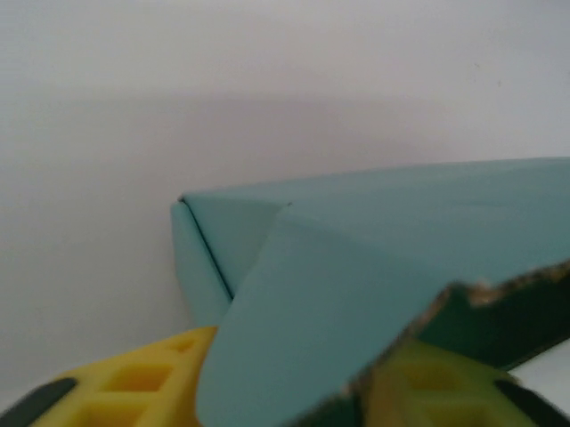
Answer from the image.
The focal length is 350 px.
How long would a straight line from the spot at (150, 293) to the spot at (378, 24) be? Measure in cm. 27.4 cm
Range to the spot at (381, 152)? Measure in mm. 245 mm
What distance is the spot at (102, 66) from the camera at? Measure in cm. 18.6 cm
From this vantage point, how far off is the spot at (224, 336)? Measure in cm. 7.2 cm
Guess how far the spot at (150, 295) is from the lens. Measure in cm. 16.0 cm
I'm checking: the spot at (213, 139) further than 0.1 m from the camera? yes
